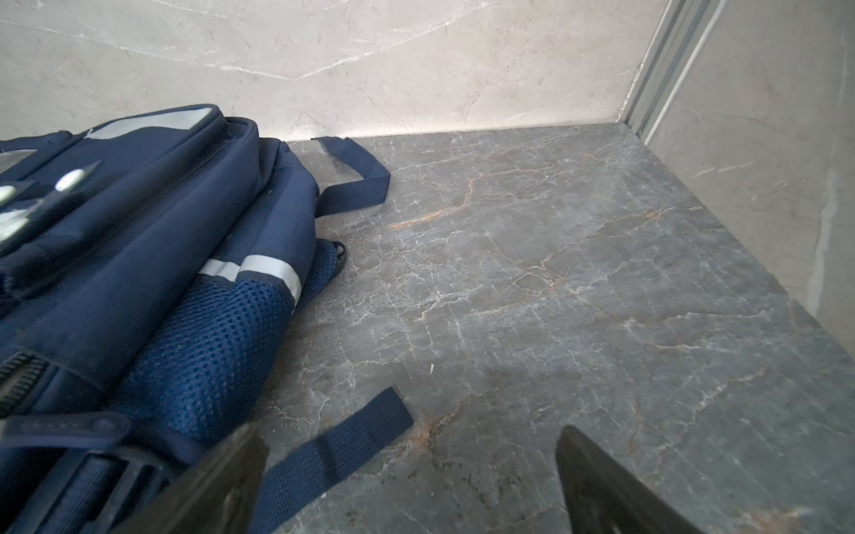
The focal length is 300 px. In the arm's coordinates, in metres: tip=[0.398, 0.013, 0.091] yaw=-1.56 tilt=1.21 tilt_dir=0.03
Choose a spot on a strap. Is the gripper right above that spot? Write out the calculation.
Strap: pixel (325, 460)
Going straight down, the gripper lands at: (413, 486)
Error right in the picture ≈ -0.046 m
Error up in the picture ≈ 0.009 m
Picture right, in the arm's axes = (cos(yaw), sin(yaw)) = (cos(-1.56), sin(-1.56)) = (0.011, -1.000)
Picture up, in the arm's axes = (-sin(yaw), cos(yaw)) = (1.000, 0.011)
Move = error right × picture right + error up × picture up = -0.046 × (0.011, -1.000) + 0.009 × (1.000, 0.011) = (0.008, 0.046) m
Goal = tip + move = (0.398, 0.013) + (0.008, 0.046) = (0.406, 0.059) m
Length of the move = √(0.008² + 0.046²) = 0.047 m
Lined up (within 0.02 m)? 0.047 ≥ 0.02, so no
